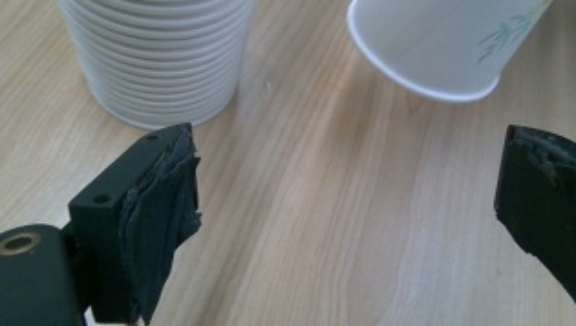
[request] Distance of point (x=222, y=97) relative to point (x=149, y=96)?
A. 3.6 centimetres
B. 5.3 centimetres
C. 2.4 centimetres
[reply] A. 3.6 centimetres
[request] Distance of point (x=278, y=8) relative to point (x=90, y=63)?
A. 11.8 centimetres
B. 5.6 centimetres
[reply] A. 11.8 centimetres
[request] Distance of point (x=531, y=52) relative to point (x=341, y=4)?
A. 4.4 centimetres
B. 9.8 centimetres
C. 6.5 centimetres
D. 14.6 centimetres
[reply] D. 14.6 centimetres
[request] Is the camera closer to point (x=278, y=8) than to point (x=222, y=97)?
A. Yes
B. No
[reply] B. No
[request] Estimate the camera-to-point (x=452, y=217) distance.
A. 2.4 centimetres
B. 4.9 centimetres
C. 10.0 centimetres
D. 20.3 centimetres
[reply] D. 20.3 centimetres
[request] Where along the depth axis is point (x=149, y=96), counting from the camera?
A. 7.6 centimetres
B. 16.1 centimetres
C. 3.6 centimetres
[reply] B. 16.1 centimetres
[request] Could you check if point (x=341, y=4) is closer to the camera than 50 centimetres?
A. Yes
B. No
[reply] A. Yes
